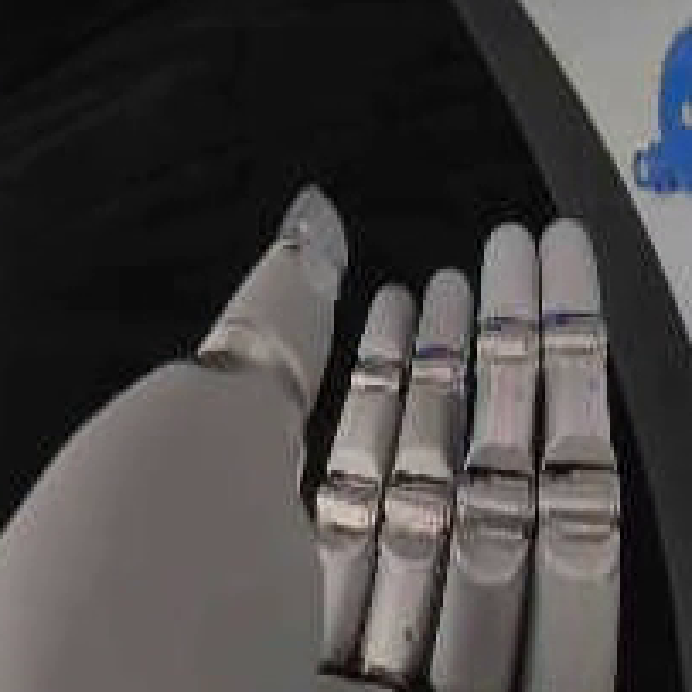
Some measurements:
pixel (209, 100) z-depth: 0.969m
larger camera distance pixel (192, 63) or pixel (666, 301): Pixel (192, 63)
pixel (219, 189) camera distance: 0.853m
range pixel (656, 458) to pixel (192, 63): 1.157m
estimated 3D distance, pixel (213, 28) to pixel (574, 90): 1.059m
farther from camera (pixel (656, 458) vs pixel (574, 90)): Pixel (574, 90)
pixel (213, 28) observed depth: 1.083m
